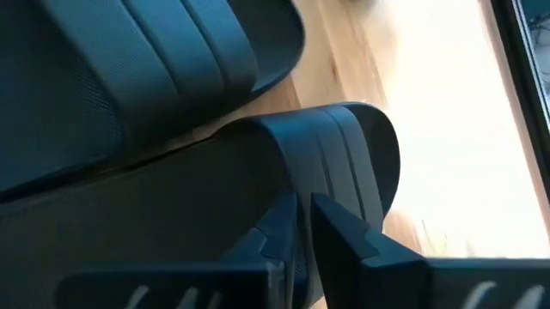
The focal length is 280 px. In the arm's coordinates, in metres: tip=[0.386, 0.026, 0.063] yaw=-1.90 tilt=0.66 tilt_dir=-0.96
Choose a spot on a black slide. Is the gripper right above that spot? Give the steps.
Black slide: at (326, 163)
Going straight down, the gripper lands at: (249, 202)
Gap right in the picture ≈ 0.012 m
Gap up in the picture ≈ 0.018 m
Picture right, in the arm's axes = (cos(yaw), sin(yaw)) = (cos(-1.90), sin(-1.90)) = (-0.323, -0.946)
Picture up, in the arm's axes = (-sin(yaw), cos(yaw)) = (0.946, -0.323)
Move = gap right · picture right + gap up · picture up = 0.012 · (-0.323, -0.946) + 0.018 · (0.946, -0.323) = (0.013, -0.017) m
New position = tip + move = (0.386, 0.026) + (0.013, -0.017) = (0.399, 0.009) m
Length of the move = √(0.013² + (-0.017)²) = 0.021 m
Lined up (within 0.02 m)? 0.021 ≥ 0.02, so no
